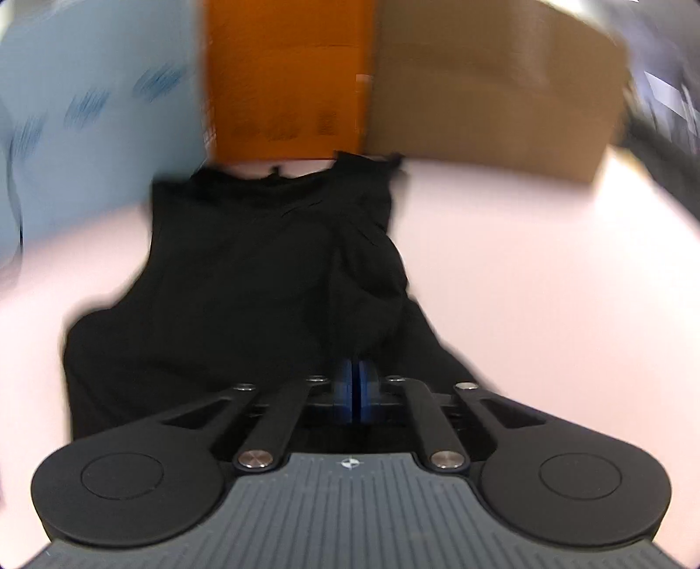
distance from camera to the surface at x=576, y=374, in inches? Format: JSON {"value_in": 8.8}
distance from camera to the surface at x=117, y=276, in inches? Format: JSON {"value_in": 10.3}
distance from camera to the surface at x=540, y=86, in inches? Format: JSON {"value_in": 12.8}
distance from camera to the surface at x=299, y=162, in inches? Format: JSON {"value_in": 16.2}
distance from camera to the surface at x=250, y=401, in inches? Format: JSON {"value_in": 3.4}
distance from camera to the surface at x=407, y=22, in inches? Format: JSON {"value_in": 11.4}
